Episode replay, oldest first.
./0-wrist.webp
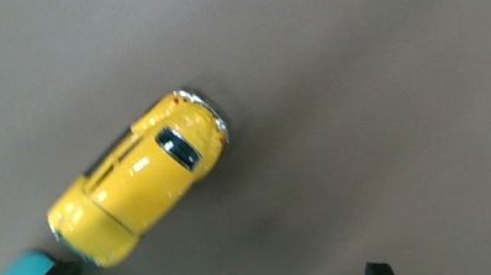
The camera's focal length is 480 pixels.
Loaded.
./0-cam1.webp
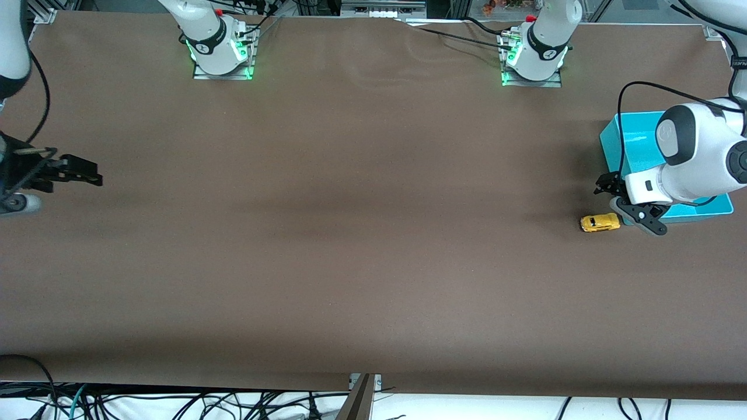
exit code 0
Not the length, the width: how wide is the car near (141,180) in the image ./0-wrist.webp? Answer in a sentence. My estimate is 4.4cm.
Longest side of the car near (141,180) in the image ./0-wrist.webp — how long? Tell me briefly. About 10.1cm.
